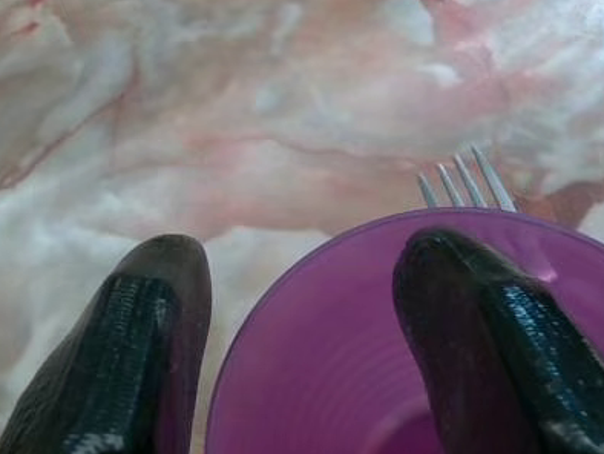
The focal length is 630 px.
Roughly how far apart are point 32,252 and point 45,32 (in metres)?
0.137

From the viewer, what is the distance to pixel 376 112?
0.234 meters

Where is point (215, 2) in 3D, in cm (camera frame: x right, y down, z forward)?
(-4.1, -10.6, 29.2)

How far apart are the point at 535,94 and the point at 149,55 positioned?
0.549 feet

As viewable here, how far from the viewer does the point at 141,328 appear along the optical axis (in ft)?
0.220

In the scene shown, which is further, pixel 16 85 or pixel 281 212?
pixel 16 85

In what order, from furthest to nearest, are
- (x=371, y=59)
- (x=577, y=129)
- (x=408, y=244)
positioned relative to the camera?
(x=371, y=59), (x=577, y=129), (x=408, y=244)

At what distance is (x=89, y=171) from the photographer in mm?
256

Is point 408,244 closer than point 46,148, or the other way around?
point 408,244

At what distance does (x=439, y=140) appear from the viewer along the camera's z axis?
8.69 inches

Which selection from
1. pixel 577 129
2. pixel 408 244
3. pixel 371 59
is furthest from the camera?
pixel 371 59

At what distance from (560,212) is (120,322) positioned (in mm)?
162

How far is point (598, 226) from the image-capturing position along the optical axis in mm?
191

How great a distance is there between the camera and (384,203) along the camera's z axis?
21.3cm

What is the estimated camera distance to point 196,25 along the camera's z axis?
0.941ft

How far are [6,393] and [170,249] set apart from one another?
0.158m

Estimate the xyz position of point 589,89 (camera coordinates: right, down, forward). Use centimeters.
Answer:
(9.6, -4.6, 21.6)

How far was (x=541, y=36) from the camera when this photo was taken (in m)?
0.233

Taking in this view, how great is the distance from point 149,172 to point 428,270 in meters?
0.174

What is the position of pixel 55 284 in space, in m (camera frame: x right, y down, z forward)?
(-0.092, 0.022, 0.230)

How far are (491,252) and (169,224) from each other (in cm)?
16.0

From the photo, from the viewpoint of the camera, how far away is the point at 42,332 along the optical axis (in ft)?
0.726

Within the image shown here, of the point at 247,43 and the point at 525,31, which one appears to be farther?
the point at 247,43
